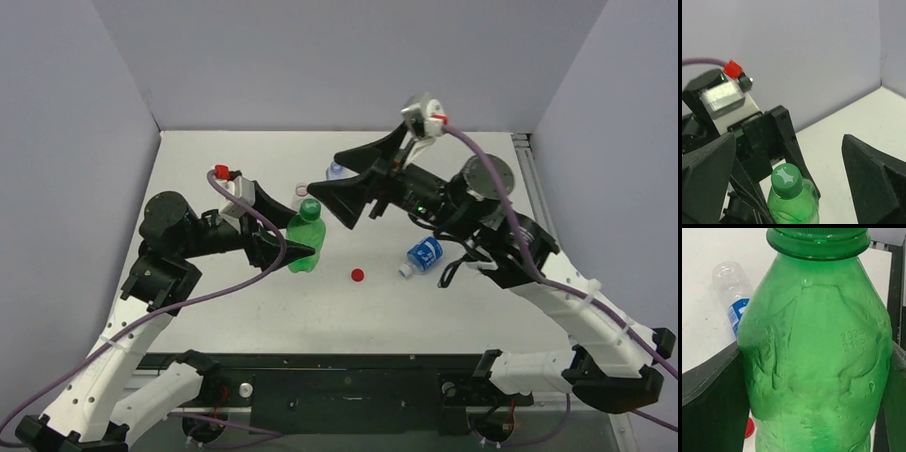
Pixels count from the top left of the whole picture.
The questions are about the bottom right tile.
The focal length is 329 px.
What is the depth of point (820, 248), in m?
0.092
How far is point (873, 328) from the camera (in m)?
0.108
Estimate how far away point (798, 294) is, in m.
0.099
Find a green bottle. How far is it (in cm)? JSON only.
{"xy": [813, 312], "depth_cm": 9.9}
